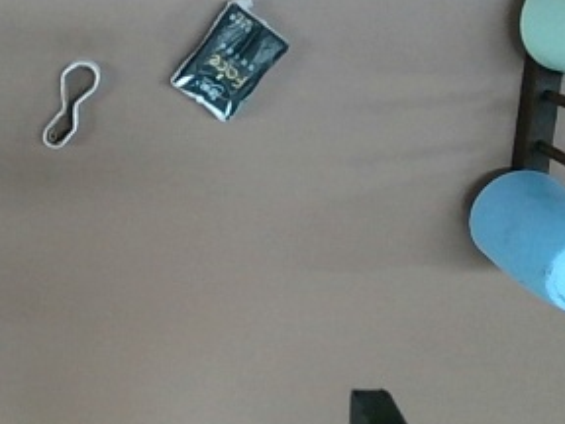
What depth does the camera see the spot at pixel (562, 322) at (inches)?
27 in.
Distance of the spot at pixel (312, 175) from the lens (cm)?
It's 61 cm away.
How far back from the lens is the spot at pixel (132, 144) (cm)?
Roughly 57 cm from the viewpoint.
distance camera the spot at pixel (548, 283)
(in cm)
Roughly 53 cm from the viewpoint.
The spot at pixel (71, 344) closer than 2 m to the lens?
yes
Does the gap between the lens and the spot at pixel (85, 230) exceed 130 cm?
no
